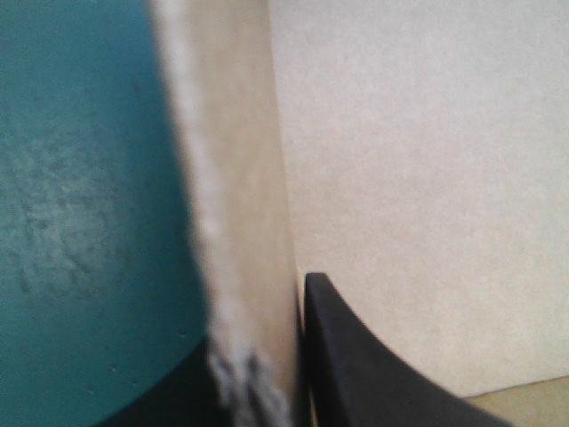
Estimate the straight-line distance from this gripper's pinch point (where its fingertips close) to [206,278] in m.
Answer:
0.052

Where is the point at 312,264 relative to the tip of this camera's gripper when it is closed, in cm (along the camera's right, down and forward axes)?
(1.1, -0.3, 4.8)

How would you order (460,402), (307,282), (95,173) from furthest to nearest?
(95,173) > (307,282) > (460,402)

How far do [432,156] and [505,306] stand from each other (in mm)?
71

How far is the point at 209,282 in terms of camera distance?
16.3cm

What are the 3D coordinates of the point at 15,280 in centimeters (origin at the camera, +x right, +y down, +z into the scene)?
(-9.5, 3.2, 15.9)

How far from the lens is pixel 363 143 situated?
0.162 metres

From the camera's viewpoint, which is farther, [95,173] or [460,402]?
[95,173]

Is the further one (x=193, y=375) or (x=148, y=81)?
(x=148, y=81)

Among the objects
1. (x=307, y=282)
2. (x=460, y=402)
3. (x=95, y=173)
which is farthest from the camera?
(x=95, y=173)

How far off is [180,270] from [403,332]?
0.296 feet

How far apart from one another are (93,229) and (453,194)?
0.134 meters

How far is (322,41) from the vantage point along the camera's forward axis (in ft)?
0.503

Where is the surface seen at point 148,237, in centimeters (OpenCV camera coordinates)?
(-4.8, 1.6, 15.9)

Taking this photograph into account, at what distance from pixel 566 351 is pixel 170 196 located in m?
0.173

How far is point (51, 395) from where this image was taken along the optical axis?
171mm

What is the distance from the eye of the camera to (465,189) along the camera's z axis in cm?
17.0

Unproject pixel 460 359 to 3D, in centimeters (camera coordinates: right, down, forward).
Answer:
(7.4, 6.9, 18.1)

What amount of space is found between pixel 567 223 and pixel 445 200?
50 mm

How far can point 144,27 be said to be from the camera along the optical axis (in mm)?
142

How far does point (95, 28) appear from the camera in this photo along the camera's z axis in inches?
5.55

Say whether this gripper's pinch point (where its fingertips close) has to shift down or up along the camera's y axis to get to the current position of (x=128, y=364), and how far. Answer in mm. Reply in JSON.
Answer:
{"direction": "down", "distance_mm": 35}

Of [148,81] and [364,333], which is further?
[148,81]

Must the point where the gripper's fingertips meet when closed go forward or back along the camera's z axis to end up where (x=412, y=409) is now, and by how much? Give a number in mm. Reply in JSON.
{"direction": "back", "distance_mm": 60}

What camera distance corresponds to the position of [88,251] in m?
0.158

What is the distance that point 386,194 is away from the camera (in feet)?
0.549

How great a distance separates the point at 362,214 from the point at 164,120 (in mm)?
80
